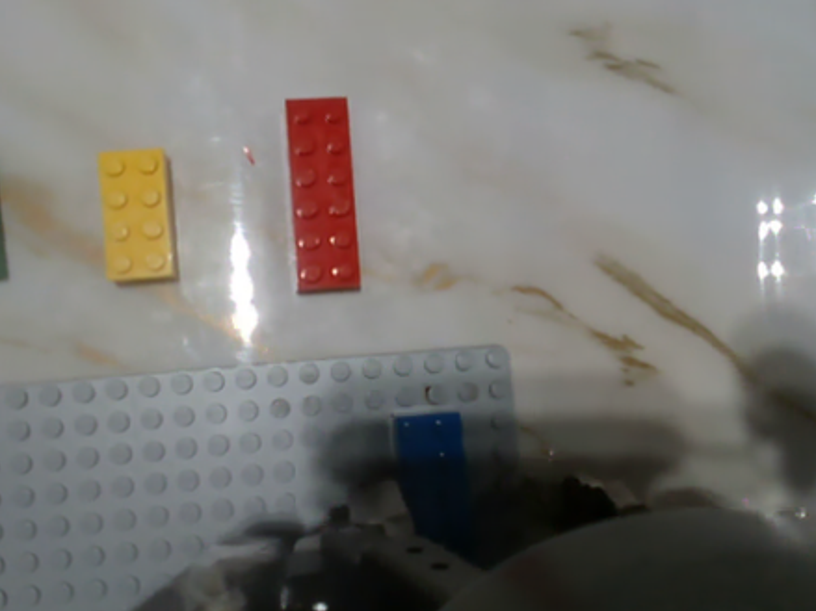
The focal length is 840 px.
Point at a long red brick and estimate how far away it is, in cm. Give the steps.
Pixel: (316, 169)
Opposite edges: (316, 99), (329, 290)
Size in the image = sqrt((329 - 316)**2 + (290 - 99)**2) = 191 px
Actual size ~ 4.9 cm
Depth = focal length * actual size / size in the image = 840 * 4.9 / 191 = 21.5 cm
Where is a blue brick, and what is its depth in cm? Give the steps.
Pixel: (432, 452)
Opposite edges: (401, 491), (469, 482)
Size in the image = sqrt((469 - 401)**2 + (491 - 482)**2) = 69 px
Actual size ~ 1.7 cm
Depth = focal length * actual size / size in the image = 840 * 1.7 / 69 = 20.7 cm
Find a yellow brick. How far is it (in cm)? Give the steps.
Pixel: (134, 214)
Opposite edges: (132, 151), (142, 281)
Size in the image = sqrt((142 - 132)**2 + (281 - 151)**2) = 130 px
Actual size ~ 3.2 cm
Depth = focal length * actual size / size in the image = 840 * 3.2 / 130 = 20.7 cm
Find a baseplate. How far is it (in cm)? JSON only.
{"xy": [10, 494], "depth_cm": 20.8}
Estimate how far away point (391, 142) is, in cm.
22.2
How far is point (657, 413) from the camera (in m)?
0.22
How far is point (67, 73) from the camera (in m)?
0.22
